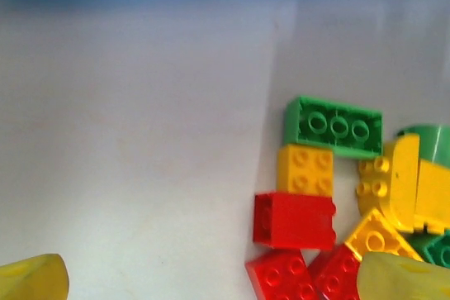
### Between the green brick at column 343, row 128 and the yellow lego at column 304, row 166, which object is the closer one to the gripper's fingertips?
The yellow lego

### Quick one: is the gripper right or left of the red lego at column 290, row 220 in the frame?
Left

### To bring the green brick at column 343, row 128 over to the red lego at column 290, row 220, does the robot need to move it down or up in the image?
Down

